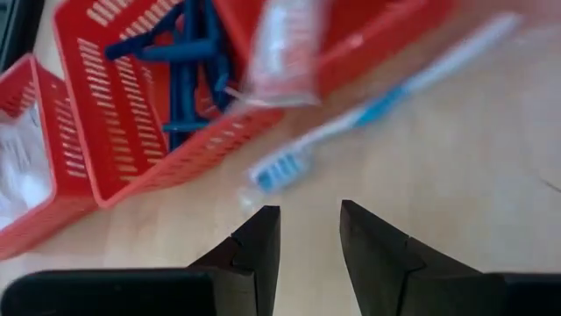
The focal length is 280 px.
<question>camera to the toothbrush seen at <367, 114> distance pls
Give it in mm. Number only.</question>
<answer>163</answer>
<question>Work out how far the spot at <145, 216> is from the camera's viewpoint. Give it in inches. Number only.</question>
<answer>8.4</answer>
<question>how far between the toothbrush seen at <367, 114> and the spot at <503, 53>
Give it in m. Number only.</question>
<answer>0.075</answer>
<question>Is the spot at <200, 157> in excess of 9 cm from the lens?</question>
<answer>yes</answer>
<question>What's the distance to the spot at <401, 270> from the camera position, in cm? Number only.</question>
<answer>6.1</answer>
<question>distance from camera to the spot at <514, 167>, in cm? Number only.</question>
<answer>13.8</answer>
